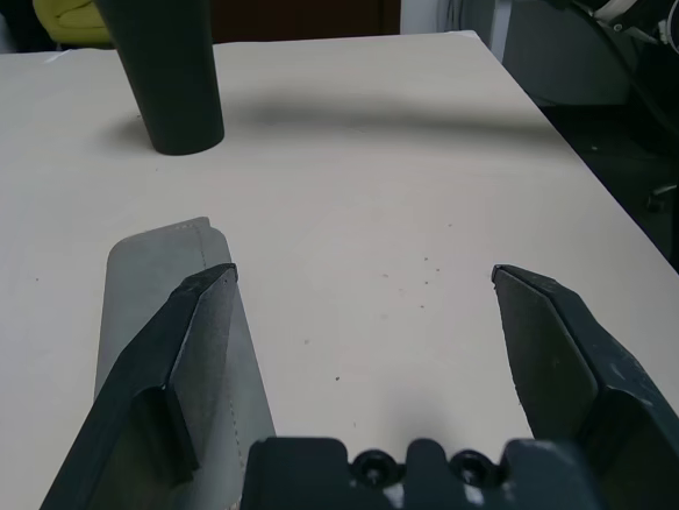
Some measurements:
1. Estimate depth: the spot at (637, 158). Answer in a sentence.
Measured from the camera, the spot at (637, 158) is 1948 millimetres away.
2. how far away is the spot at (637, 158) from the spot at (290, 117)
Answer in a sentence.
The spot at (290, 117) and the spot at (637, 158) sit about 2037 millimetres from each other.
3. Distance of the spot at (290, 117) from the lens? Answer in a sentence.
The depth at the spot at (290, 117) is 415 millimetres.
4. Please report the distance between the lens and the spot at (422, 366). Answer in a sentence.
Seen from the camera, the spot at (422, 366) lies at a depth of 191 millimetres.
